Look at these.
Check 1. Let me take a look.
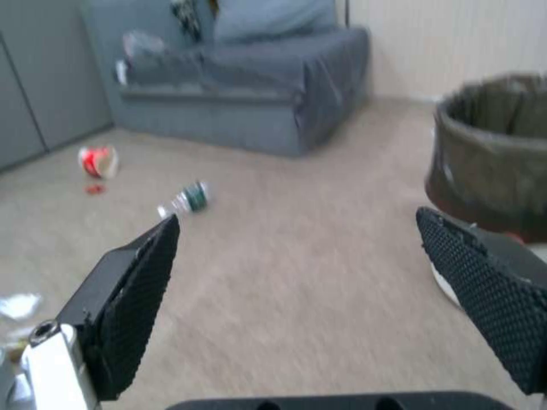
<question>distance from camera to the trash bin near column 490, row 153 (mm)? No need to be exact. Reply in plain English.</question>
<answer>Maybe 364 mm.</answer>
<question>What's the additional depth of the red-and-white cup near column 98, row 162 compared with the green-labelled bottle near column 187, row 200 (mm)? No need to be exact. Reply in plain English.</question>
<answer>344 mm.</answer>
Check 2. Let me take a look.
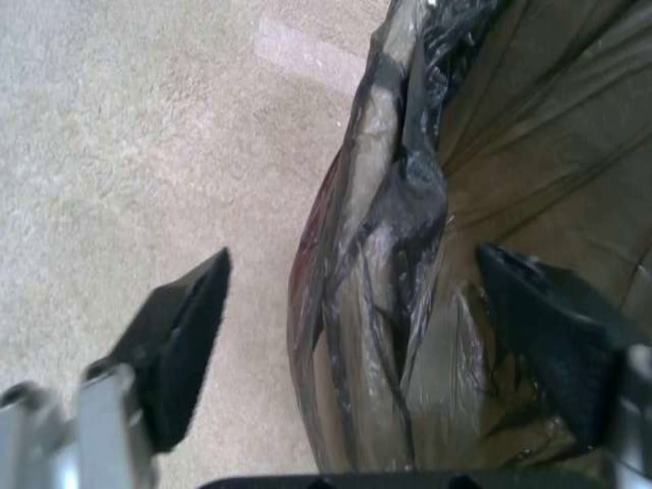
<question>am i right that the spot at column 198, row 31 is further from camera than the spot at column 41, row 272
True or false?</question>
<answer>True</answer>
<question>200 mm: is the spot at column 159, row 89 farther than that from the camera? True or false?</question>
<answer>True</answer>
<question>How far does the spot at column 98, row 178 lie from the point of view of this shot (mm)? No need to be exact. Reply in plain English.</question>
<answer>Roughly 318 mm.</answer>
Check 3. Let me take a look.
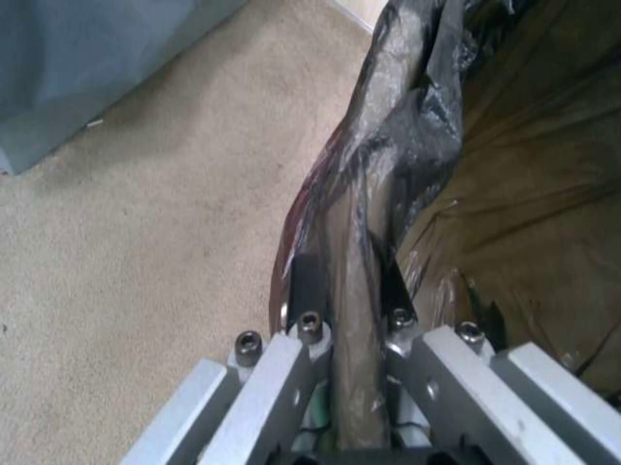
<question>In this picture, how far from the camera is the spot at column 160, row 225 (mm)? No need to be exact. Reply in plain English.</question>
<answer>Estimated at 403 mm.</answer>
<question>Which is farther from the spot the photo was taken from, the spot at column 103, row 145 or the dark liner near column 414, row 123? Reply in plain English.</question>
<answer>It's the spot at column 103, row 145.</answer>
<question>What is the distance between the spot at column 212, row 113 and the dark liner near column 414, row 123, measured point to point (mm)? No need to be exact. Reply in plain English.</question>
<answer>They're about 454 mm apart.</answer>
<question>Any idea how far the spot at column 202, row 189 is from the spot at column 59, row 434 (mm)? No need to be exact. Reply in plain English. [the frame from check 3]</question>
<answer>It comes to 257 mm.</answer>
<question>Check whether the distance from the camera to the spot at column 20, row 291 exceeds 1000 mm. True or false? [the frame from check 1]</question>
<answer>False</answer>
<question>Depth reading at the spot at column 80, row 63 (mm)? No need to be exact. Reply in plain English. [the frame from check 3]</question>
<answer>Roughly 284 mm.</answer>
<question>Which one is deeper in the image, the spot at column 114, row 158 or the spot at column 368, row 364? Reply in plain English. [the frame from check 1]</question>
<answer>the spot at column 114, row 158</answer>
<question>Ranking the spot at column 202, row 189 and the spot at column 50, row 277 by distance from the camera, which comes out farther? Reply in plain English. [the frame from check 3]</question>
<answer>the spot at column 202, row 189</answer>
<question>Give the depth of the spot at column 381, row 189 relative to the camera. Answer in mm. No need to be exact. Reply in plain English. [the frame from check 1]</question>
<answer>Roughly 826 mm.</answer>
